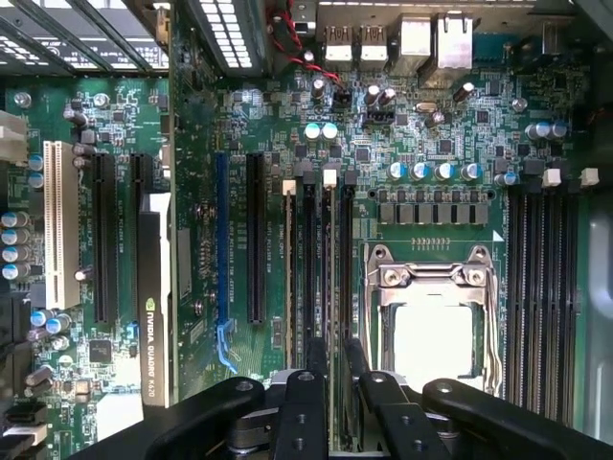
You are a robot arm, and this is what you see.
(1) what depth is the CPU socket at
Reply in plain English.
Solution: About 8.0 inches from the camera.
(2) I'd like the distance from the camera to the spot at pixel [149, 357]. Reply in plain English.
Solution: 5.4 inches.
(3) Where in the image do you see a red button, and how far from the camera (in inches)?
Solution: I can't tell, because I don't see any red button.
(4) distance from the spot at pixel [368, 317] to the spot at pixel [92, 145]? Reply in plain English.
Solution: Best guess: 6.9 inches.
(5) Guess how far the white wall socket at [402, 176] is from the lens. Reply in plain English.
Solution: I can't spot any white wall socket.
